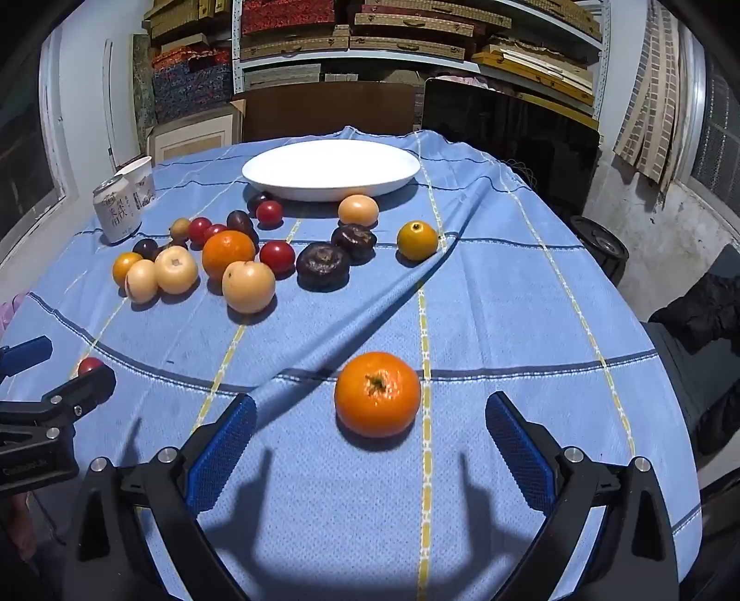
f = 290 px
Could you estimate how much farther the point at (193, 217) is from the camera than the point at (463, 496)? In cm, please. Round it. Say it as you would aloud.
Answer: nineteen centimetres
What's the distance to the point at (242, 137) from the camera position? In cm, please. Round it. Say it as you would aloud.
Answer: one hundred eleven centimetres
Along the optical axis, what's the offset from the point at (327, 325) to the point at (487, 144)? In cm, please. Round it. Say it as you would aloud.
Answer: eighty-seven centimetres
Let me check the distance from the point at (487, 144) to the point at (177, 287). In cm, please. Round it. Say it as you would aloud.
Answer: one hundred thirty-six centimetres
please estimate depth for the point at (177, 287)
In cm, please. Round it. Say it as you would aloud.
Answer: twenty centimetres
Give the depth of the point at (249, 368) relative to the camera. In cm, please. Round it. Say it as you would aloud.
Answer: seventeen centimetres
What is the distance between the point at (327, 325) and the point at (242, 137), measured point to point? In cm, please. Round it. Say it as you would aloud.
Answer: one hundred forty-one centimetres
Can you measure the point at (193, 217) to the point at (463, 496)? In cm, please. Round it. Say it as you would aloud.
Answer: forty-one centimetres
